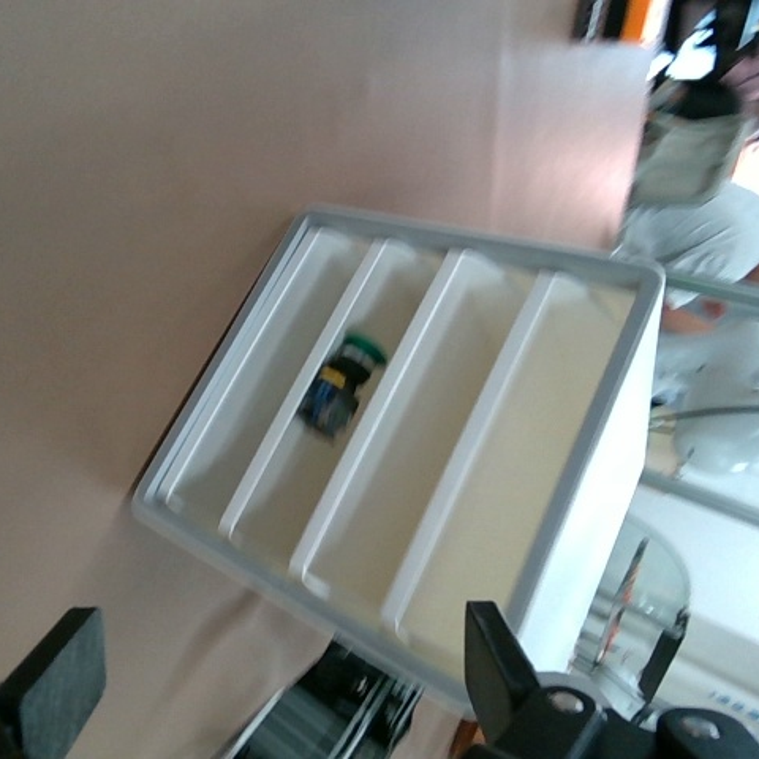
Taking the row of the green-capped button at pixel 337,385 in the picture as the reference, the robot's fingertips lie below it.
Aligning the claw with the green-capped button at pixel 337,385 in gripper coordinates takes 2 cm to the right and 4 cm up.
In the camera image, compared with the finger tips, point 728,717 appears lower.
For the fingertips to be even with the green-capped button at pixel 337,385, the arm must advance 29 cm.
